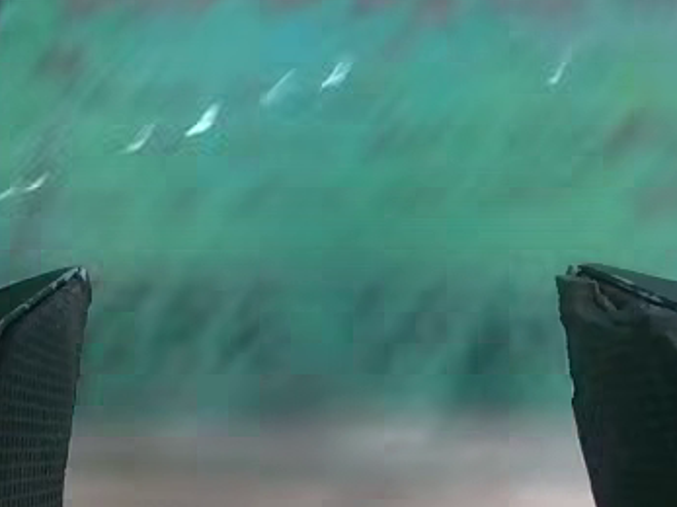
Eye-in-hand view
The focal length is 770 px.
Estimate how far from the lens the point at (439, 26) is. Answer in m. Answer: 0.169 meters
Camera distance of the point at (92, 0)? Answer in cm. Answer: 17.3 centimeters
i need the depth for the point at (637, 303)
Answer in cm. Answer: 8.7 centimeters
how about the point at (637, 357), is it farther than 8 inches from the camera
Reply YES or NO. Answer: NO
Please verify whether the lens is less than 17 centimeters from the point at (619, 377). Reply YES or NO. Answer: YES
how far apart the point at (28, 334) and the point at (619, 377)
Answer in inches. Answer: 2.5 inches
